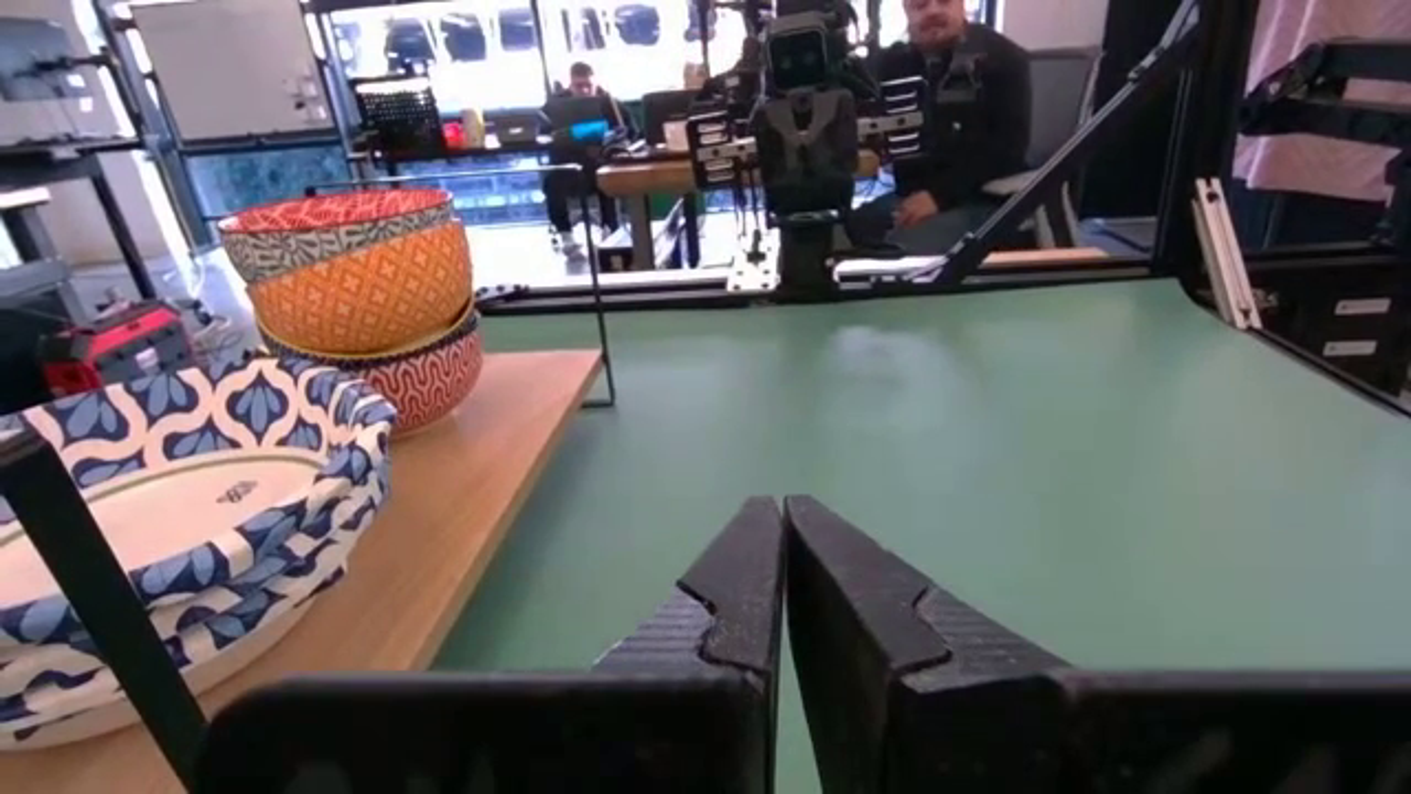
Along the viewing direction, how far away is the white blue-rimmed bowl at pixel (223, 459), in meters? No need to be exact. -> 0.37 meters, roughly.
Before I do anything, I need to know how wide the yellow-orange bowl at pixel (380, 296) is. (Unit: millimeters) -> Close to 55 millimeters.
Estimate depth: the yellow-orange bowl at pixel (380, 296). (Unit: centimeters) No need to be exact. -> About 38 centimeters.
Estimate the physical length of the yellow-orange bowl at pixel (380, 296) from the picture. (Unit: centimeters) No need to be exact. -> close to 11 centimeters
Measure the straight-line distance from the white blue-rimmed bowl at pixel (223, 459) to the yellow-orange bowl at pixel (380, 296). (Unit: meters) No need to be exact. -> Close to 0.12 meters.
